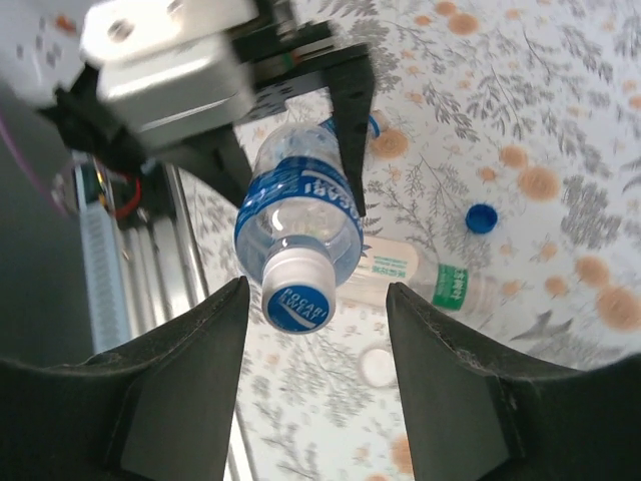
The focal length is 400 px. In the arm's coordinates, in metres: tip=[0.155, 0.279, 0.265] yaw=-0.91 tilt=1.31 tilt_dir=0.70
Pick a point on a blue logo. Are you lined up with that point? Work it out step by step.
Blue logo: pixel (297, 298)
Spot straight below the gripper: (318, 291)
Gap right in the picture ≈ -0.008 m
Gap up in the picture ≈ -0.002 m
Picture right, in the arm's axes = (cos(yaw), sin(yaw)) = (cos(-0.91), sin(-0.91)) = (0.614, -0.790)
Picture up, in the arm's axes = (-sin(yaw), cos(yaw)) = (0.790, 0.614)
Move = gap right × picture right + gap up × picture up = -0.008 × (0.614, -0.790) + (-0.002) × (0.790, 0.614) = (-0.006, 0.005) m
New position = tip + move = (0.155, 0.279) + (-0.006, 0.005) = (0.149, 0.284) m
Distance to move = √((-0.006)² + 0.005²) = 0.008 m
Lined up (within 0.02 m)? 0.008 < 0.02, so yes
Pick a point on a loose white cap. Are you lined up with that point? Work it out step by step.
Loose white cap: pixel (379, 367)
Spot straight below the gripper: (318, 291)
Gap right in the picture ≈ 0.022 m
Gap up in the picture ≈ 0.003 m
Picture right, in the arm's axes = (cos(yaw), sin(yaw)) = (cos(-0.91), sin(-0.91)) = (0.614, -0.790)
Picture up, in the arm's axes = (-sin(yaw), cos(yaw)) = (0.790, 0.614)
Move = gap right × picture right + gap up × picture up = 0.022 × (0.614, -0.790) + 0.003 × (0.790, 0.614) = (0.016, -0.016) m
New position = tip + move = (0.155, 0.279) + (0.016, -0.016) = (0.171, 0.263) m
Distance to move = √(0.016² + (-0.016)²) = 0.023 m
Lined up (within 0.02 m)? 0.023 ≥ 0.02, so no
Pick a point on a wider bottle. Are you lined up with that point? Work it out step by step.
Wider bottle: pixel (401, 271)
Spot straight below the gripper: (318, 291)
Gap right in the picture ≈ 0.045 m
Gap up in the picture ≈ 0.078 m
Picture right, in the arm's axes = (cos(yaw), sin(yaw)) = (cos(-0.91), sin(-0.91)) = (0.614, -0.790)
Picture up, in the arm's axes = (-sin(yaw), cos(yaw)) = (0.790, 0.614)
Move = gap right × picture right + gap up × picture up = 0.045 × (0.614, -0.790) + 0.078 × (0.790, 0.614) = (0.089, 0.012) m
New position = tip + move = (0.155, 0.279) + (0.089, 0.012) = (0.244, 0.291) m
Distance to move = √(0.089² + 0.012²) = 0.090 m
Lined up (within 0.02 m)? 0.090 ≥ 0.02, so no
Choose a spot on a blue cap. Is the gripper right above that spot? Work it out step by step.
Blue cap: pixel (482, 217)
Spot straight below the gripper: (318, 291)
Gap right in the picture ≈ 0.138 m
Gap up in the picture ≈ 0.153 m
Picture right, in the arm's axes = (cos(yaw), sin(yaw)) = (cos(-0.91), sin(-0.91)) = (0.614, -0.790)
Picture up, in the arm's axes = (-sin(yaw), cos(yaw)) = (0.790, 0.614)
Move = gap right × picture right + gap up × picture up = 0.138 × (0.614, -0.790) + 0.153 × (0.790, 0.614) = (0.206, -0.015) m
New position = tip + move = (0.155, 0.279) + (0.206, -0.015) = (0.361, 0.264) m
Distance to move = √(0.206² + (-0.015)²) = 0.207 m
Lined up (within 0.02 m)? 0.207 ≥ 0.02, so no
